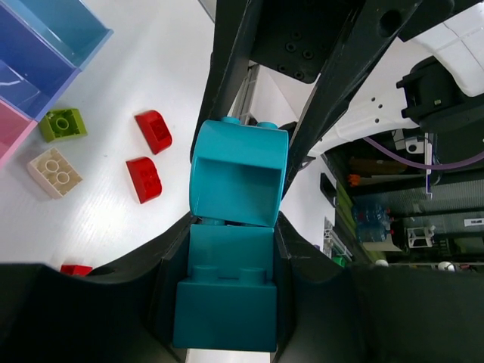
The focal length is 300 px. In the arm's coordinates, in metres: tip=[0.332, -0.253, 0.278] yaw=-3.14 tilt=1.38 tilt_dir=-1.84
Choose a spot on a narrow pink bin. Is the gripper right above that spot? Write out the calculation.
Narrow pink bin: at (16, 126)
Going straight down, the gripper lands at: (27, 253)
Error right in the image ≈ -0.053 m
Error up in the image ≈ 0.100 m
Image right, in the arm's axes = (cos(yaw), sin(yaw)) = (cos(-3.14), sin(-3.14)) = (-1.000, -0.002)
Image up, in the arm's axes = (-sin(yaw), cos(yaw)) = (0.002, -1.000)
Move = error right × image right + error up × image up = -0.053 × (-1.000, -0.002) + 0.100 × (0.002, -1.000) = (0.053, -0.100) m
New position = tip + move = (0.332, -0.253) + (0.053, -0.100) = (0.385, -0.353) m
Length of the move = √(0.053² + (-0.100)²) = 0.113 m
Lined up (within 0.02 m)? 0.113 ≥ 0.02, so no
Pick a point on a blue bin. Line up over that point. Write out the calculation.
Blue bin: at (35, 75)
Going straight down, the gripper lands at: (27, 253)
Error right in the image ≈ -0.045 m, after correcting for the viewing angle (in raw pixels, the point is right of the landing spot)
Error up in the image ≈ 0.178 m
Image right, in the arm's axes = (cos(yaw), sin(yaw)) = (cos(-3.14), sin(-3.14)) = (-1.000, -0.002)
Image up, in the arm's axes = (-sin(yaw), cos(yaw)) = (0.002, -1.000)
Move = error right × image right + error up × image up = -0.045 × (-1.000, -0.002) + 0.178 × (0.002, -1.000) = (0.045, -0.178) m
New position = tip + move = (0.332, -0.253) + (0.045, -0.178) = (0.377, -0.431) m
Length of the move = √(0.045² + (-0.178)²) = 0.184 m
Lined up before moving (within 0.02 m)? 0.184 ≥ 0.02, so no
